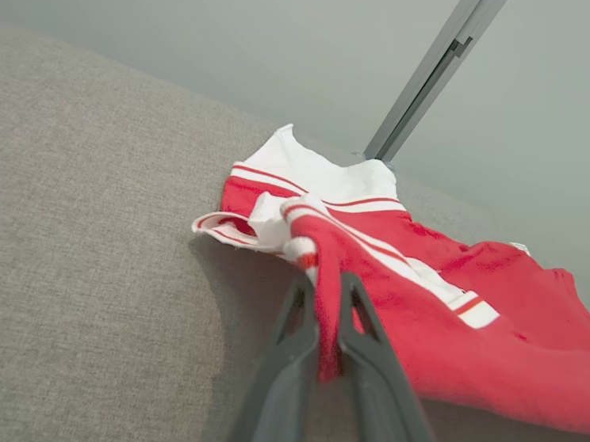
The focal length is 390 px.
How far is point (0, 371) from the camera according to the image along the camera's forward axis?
16.0 centimetres

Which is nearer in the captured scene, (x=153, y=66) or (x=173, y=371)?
(x=173, y=371)

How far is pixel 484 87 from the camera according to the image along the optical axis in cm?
69.3

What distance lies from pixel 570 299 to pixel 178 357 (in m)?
0.375

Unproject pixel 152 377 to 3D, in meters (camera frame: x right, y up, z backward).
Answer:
(-0.065, -0.072, -0.179)

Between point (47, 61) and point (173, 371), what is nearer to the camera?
point (173, 371)

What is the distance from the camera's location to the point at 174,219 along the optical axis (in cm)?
25.3

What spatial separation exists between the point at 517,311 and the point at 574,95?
1.920ft

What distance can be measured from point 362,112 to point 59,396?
66.1 cm

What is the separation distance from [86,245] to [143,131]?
0.126 m

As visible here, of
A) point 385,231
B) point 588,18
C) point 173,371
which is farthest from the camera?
point 588,18

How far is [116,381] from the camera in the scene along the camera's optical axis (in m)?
0.172

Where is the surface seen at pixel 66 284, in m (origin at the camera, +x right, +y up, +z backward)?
(-0.110, -0.031, -0.196)

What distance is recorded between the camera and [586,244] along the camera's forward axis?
93.3cm

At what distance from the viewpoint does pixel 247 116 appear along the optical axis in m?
0.408

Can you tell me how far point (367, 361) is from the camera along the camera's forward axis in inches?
2.90

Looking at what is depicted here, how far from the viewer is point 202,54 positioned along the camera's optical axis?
66.3cm

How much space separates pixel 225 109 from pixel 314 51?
31.9cm

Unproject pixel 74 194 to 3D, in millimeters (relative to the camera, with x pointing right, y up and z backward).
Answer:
(-126, 15, -239)

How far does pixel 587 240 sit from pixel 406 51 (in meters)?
0.713

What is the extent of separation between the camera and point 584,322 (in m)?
0.336

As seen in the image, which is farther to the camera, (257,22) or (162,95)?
(257,22)

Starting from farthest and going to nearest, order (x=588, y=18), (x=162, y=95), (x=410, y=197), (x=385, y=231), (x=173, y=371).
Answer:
(x=588, y=18) → (x=410, y=197) → (x=162, y=95) → (x=385, y=231) → (x=173, y=371)
